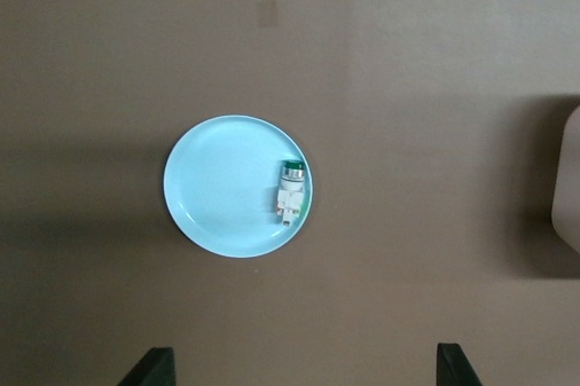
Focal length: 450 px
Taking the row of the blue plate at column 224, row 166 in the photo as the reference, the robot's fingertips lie below it.
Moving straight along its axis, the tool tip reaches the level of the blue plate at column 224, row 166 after 16.0 in.
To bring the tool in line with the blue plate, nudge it left.
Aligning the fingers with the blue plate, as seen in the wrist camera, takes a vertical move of 2.1 in up.
